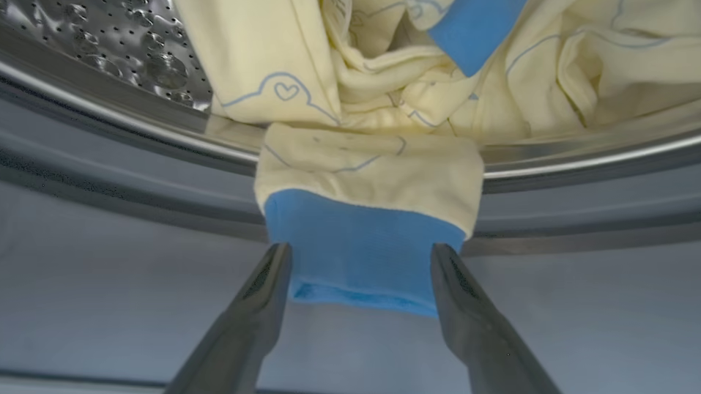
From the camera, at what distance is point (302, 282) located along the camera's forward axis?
0.417 ft

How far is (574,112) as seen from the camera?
0.527ft

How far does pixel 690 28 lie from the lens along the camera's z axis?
13.0cm

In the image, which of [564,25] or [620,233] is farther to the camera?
[564,25]

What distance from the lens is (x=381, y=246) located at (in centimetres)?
12.8

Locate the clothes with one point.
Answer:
(408, 78)

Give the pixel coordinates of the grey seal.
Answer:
(42, 238)

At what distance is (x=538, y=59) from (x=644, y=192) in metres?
0.085

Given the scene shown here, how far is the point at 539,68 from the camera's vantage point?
0.170 metres

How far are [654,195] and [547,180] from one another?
0.037 m

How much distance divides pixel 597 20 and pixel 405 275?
147 mm

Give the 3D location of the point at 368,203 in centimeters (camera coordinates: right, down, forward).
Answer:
(0.7, 0.3, 13.2)

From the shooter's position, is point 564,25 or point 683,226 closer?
point 683,226

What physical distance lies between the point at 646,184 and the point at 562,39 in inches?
3.35

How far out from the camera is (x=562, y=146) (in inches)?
5.90

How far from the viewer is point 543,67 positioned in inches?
6.64

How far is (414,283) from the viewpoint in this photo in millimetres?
123

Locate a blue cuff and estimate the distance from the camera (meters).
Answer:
(364, 232), 0.130 meters

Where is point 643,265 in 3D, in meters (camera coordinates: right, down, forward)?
(0.096, 0.023, 0.111)
